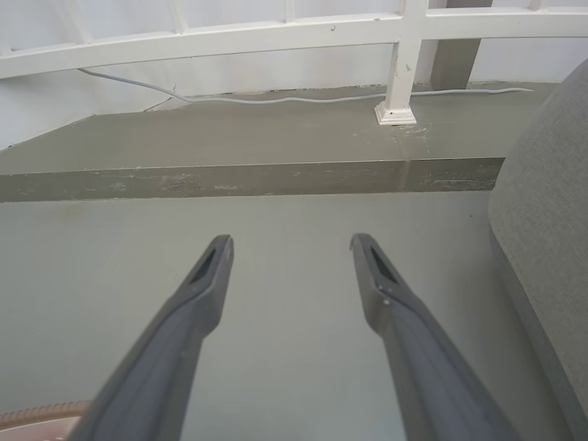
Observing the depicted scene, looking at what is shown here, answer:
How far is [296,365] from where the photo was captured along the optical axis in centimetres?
36.6

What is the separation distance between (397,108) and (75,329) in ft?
2.175

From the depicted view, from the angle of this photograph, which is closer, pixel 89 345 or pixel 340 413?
pixel 340 413

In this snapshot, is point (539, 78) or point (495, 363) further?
point (539, 78)

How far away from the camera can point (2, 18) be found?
21.07 inches

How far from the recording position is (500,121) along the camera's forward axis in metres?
0.578

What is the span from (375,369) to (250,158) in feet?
1.283

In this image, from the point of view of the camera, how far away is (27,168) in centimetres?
59.0

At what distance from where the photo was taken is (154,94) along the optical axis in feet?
2.500

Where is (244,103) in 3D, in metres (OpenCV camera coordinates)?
(-0.119, -0.277, 0.709)

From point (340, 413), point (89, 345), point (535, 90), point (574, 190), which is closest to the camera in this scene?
point (574, 190)

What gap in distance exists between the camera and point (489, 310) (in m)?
0.398

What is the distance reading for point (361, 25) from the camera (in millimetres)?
485

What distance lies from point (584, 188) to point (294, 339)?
0.325 metres

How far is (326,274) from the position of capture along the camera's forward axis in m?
0.453

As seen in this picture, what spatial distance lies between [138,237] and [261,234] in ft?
0.748

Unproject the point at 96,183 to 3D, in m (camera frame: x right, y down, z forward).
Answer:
(-0.399, -0.075, 0.584)

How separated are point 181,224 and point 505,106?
68.3 centimetres

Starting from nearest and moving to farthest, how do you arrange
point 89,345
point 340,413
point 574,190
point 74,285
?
point 574,190, point 340,413, point 89,345, point 74,285

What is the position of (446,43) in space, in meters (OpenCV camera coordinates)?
(0.342, -0.397, 0.678)

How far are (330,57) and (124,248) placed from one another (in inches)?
25.20

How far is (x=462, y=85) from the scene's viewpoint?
71.3cm

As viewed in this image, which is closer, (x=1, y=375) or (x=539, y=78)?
(x=1, y=375)
